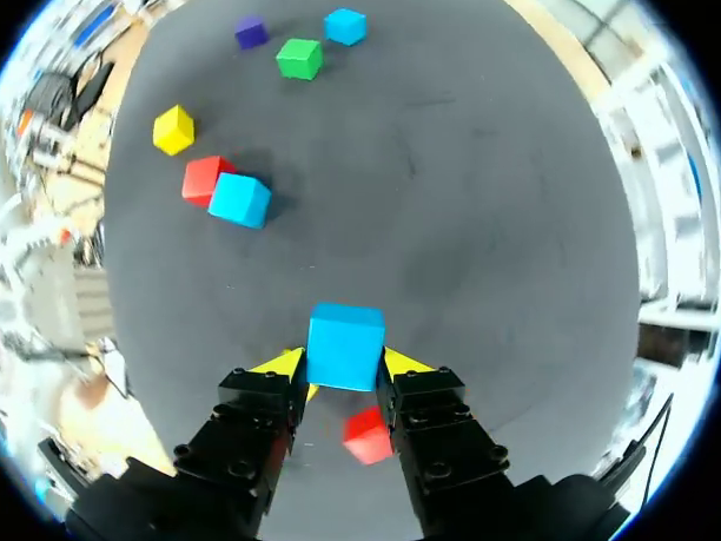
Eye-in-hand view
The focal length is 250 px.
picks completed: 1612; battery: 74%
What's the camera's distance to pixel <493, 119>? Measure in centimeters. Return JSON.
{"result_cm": 17.5}
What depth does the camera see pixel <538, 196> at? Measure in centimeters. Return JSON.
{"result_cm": 17.5}
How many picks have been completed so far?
So far, 1612 picks have been completed.
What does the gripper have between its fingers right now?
It is holding a blue cube.
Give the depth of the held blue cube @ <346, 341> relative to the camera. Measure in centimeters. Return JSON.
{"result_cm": 9.5}
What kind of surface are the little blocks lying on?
A dark grey, flat tabletop
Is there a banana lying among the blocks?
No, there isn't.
